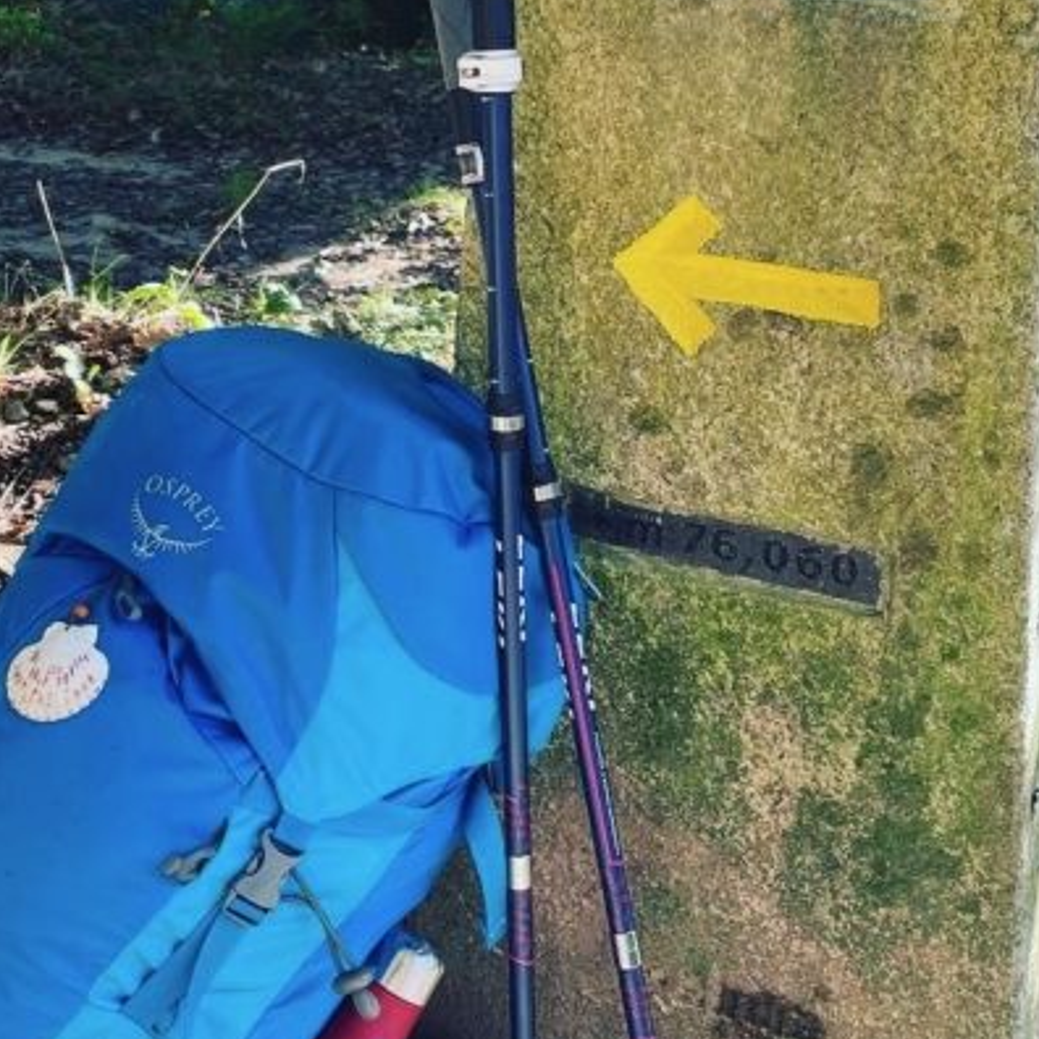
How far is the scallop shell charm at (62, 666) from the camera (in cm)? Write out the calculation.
Endpoints: (5, 672), (110, 672)
Physical size ≈ 10.8 cm
Size in pixels = 110 - 5 = 105 px
Focal length ≈ 2110 px
Distance from the camera = focal length · physical size / size in pixels = 2110 · 10.8 / 105 = 217.0 cm
